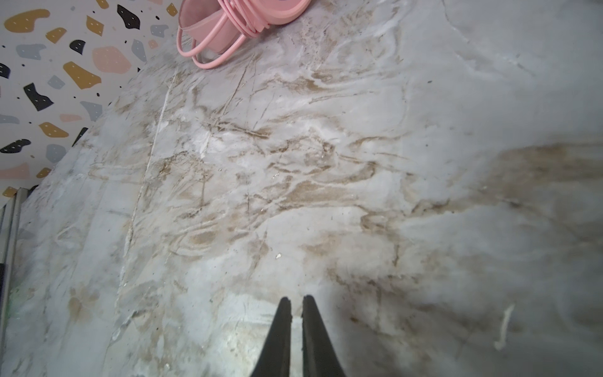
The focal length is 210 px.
(1) Measure the straight-line distance from the point at (x=101, y=269) to the pink headphones near (x=228, y=29). Round it.
Solution: 28 cm.
(2) The pink headphones near (x=228, y=29): how much farther than the point at (x=345, y=348)? Round it.
Solution: 14 cm.
(3) Say the depth of the point at (x=170, y=234). Round it.
Solution: 19 cm.
(4) Tell me whether the point at (x=233, y=215) is closer to the camera than the point at (x=350, y=26). Answer yes or no.
Solution: Yes.
